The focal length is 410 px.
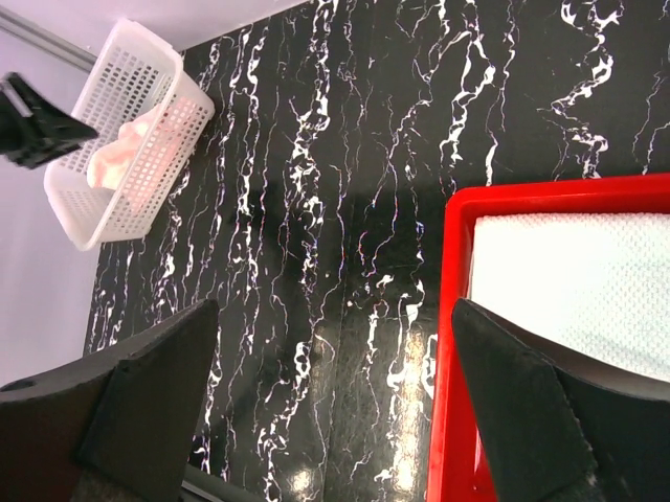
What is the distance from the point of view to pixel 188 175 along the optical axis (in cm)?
70.1

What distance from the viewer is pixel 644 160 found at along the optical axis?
35.4cm

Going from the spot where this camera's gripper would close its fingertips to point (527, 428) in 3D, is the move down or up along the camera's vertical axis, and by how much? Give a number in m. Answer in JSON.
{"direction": "down", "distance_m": 0.020}

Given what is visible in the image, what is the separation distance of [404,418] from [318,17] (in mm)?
554

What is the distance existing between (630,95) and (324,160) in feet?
1.10

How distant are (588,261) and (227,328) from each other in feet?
1.52

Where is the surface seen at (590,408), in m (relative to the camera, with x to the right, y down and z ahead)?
(0.043, 0.026, 0.069)

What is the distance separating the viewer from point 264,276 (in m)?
0.57

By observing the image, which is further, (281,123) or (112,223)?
(112,223)

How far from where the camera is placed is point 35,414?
0.196ft

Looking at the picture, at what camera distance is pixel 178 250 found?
2.245 ft

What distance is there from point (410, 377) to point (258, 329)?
0.23m

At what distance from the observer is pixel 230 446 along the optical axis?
1.833 feet

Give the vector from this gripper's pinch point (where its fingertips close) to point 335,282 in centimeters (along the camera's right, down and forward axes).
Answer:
(-0.3, 1.4, 35.7)

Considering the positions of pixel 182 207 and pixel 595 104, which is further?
pixel 182 207

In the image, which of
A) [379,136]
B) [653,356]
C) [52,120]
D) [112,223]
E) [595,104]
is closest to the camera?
[653,356]

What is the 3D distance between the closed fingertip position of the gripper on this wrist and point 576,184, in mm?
253

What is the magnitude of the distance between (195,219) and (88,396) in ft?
2.09

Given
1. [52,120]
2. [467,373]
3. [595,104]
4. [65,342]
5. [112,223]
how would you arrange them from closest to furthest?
[467,373]
[595,104]
[52,120]
[112,223]
[65,342]

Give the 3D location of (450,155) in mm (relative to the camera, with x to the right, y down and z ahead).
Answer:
(123, -111, 451)

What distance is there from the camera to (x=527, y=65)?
0.42m

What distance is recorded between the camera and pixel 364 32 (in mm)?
542

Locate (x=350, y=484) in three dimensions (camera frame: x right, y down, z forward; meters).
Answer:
(0.012, 0.257, 0.455)

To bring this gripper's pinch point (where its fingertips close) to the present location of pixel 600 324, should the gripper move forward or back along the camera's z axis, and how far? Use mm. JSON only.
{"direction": "forward", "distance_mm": 154}

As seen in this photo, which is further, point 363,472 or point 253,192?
point 253,192

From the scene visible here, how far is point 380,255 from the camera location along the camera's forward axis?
479mm

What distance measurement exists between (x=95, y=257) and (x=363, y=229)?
24.72 inches
